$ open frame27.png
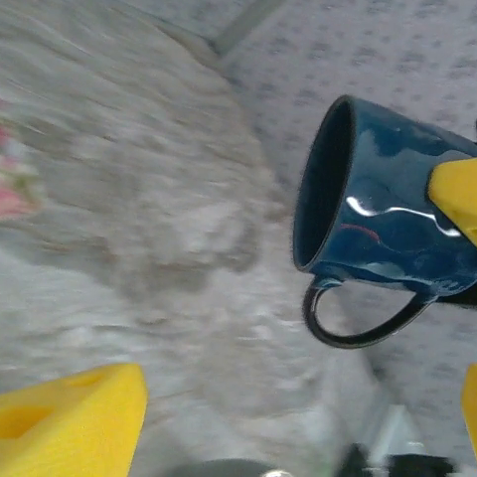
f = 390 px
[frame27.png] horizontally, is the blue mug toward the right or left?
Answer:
right
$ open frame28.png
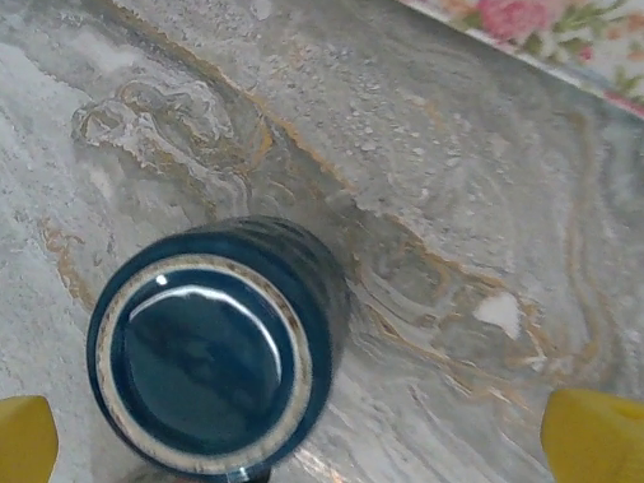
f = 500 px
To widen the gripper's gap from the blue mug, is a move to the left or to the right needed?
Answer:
right
